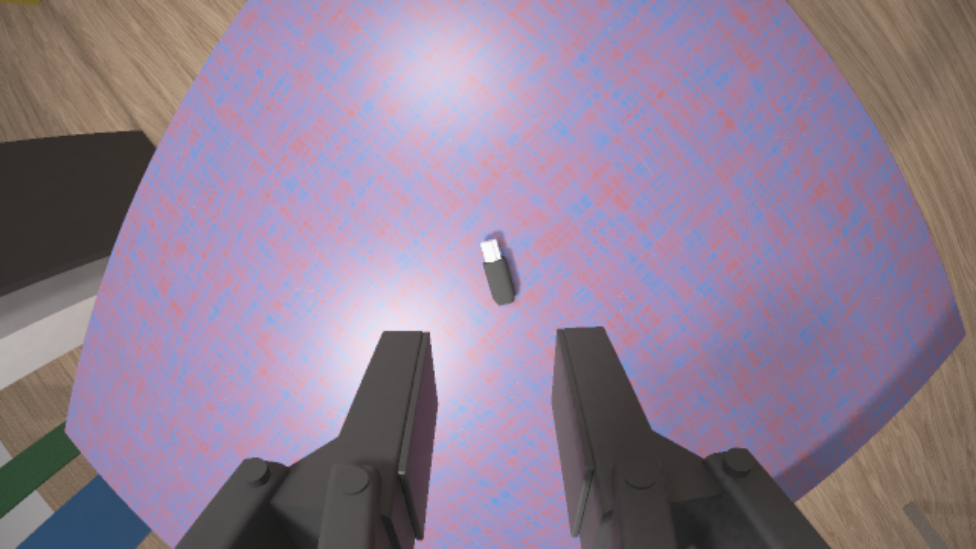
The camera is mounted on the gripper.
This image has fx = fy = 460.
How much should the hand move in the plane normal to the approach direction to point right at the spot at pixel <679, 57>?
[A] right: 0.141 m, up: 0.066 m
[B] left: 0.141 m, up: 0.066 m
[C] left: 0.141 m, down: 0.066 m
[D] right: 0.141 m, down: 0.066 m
A
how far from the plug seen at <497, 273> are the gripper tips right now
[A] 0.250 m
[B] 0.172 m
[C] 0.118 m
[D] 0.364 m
A
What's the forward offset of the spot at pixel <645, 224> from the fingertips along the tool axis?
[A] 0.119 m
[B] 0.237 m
B
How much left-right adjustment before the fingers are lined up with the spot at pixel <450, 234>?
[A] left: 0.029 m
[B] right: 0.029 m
A
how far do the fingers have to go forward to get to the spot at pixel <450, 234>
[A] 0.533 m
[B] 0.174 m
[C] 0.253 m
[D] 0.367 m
C
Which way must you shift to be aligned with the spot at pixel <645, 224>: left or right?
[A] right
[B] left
A
